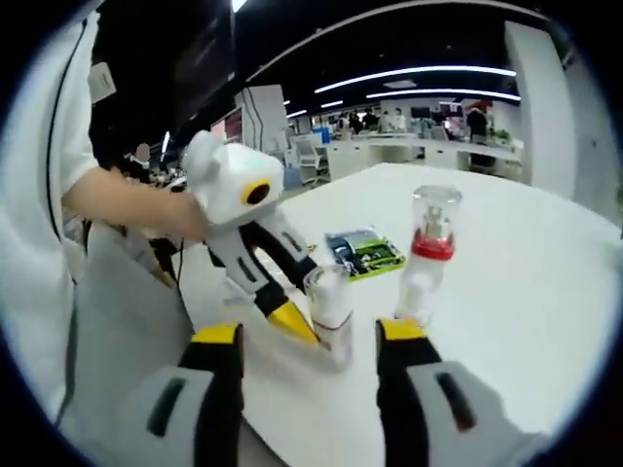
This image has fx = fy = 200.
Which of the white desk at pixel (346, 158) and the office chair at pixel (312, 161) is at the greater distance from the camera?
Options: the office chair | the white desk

the office chair

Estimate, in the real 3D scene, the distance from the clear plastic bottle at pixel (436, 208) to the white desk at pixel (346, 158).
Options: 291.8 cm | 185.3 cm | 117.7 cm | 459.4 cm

291.8 cm

